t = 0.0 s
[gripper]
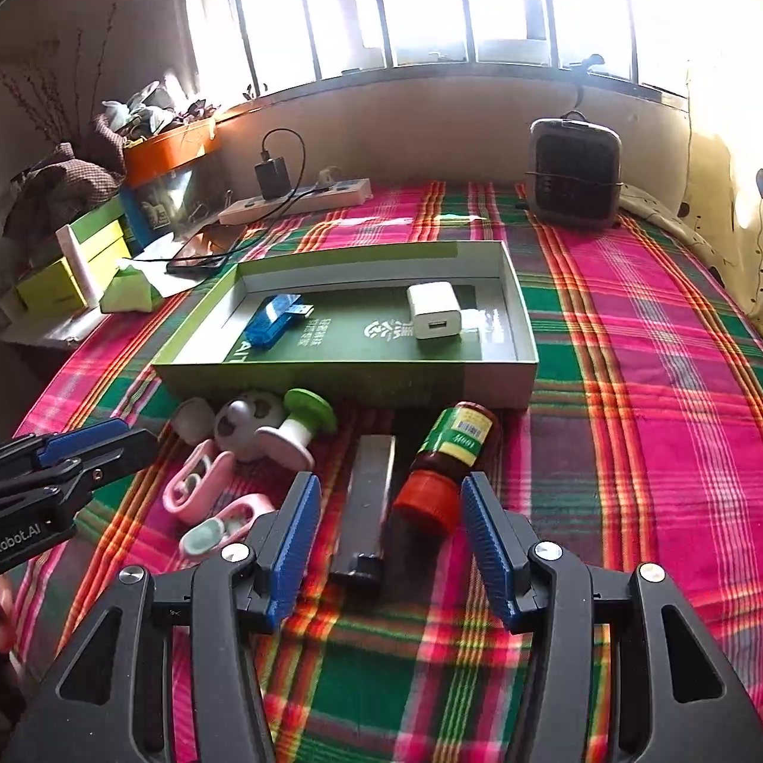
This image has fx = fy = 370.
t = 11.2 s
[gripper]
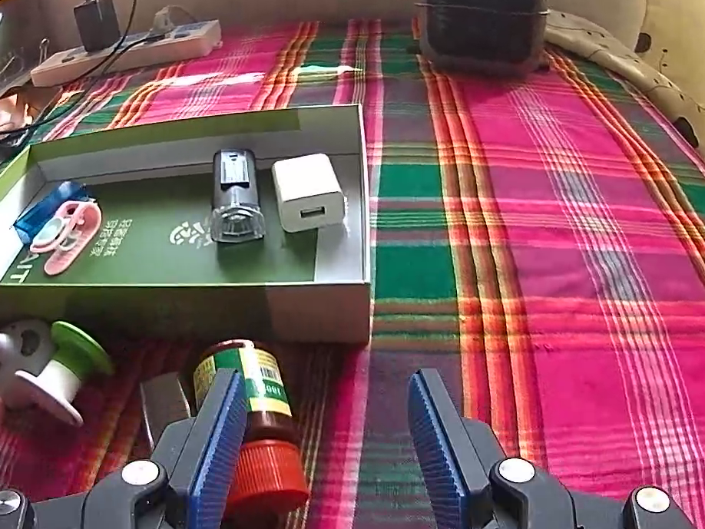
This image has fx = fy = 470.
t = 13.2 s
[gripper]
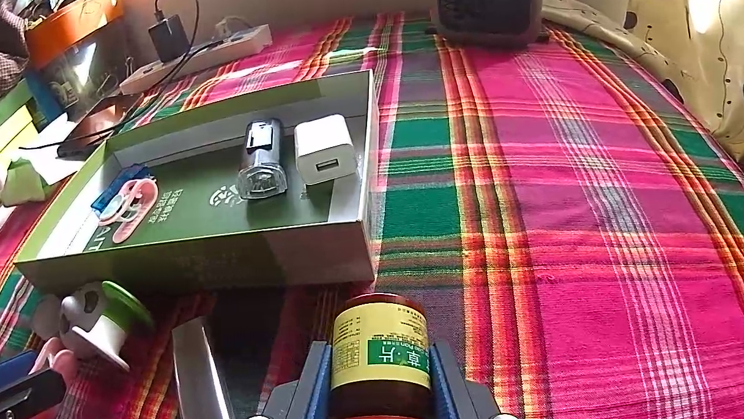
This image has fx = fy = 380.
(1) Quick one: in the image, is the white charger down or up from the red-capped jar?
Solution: up
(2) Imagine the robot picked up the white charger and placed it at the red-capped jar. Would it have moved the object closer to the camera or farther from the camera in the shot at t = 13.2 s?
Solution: closer
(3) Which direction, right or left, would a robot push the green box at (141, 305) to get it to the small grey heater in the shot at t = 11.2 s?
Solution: right
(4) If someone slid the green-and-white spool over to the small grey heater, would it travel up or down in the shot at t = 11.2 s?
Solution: up
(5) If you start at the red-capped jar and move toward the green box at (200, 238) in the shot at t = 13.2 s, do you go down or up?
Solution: up
